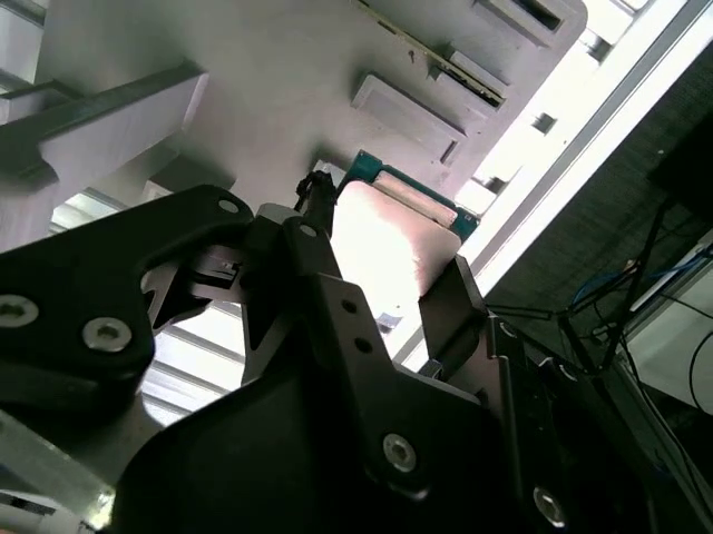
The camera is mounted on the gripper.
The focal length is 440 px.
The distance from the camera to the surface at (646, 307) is 116.1 centimeters.
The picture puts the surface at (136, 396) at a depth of 6.9 centimeters.
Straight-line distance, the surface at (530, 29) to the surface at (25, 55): 24.4 centimeters.
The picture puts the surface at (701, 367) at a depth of 122.3 centimeters.
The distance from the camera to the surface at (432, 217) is 14.2 centimeters.
